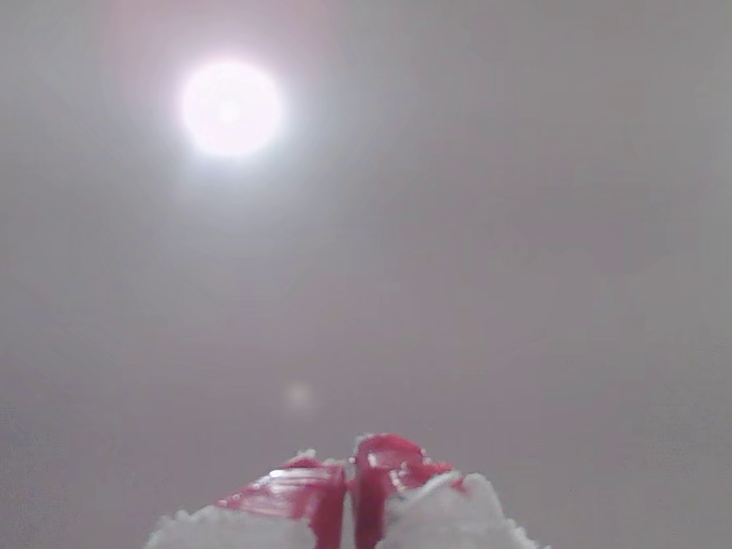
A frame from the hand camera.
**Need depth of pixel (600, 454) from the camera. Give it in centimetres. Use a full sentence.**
In this image, the depth of pixel (600, 454) is roughly 157.4 cm.

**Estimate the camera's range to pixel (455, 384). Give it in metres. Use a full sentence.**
Measured from the camera, pixel (455, 384) is 1.578 m away.

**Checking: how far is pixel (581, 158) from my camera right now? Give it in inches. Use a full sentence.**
Pixel (581, 158) appears at a camera distance of 67.4 in.

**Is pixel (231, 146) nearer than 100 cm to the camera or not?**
No.

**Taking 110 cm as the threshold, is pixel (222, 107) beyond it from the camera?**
Yes.

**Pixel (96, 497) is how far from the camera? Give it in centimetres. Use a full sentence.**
Pixel (96, 497) has a depth from the camera of 146.7 cm.

